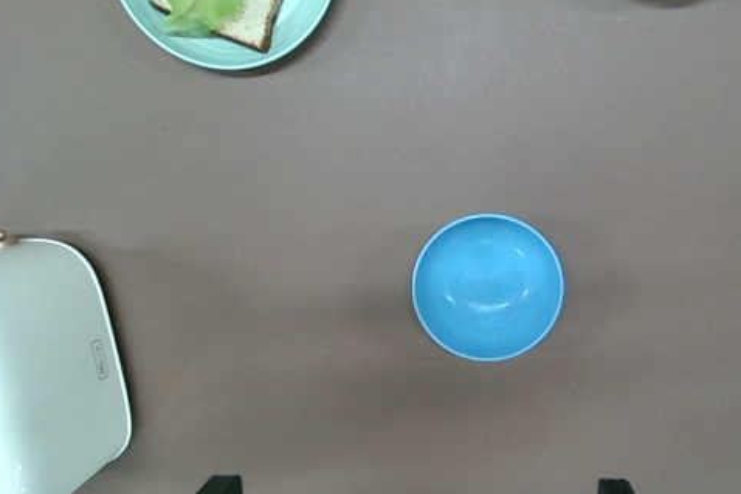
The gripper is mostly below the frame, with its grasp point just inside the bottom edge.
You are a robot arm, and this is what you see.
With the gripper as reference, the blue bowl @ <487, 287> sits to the right.
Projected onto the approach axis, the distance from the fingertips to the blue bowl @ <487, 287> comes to 40.8 centimetres.
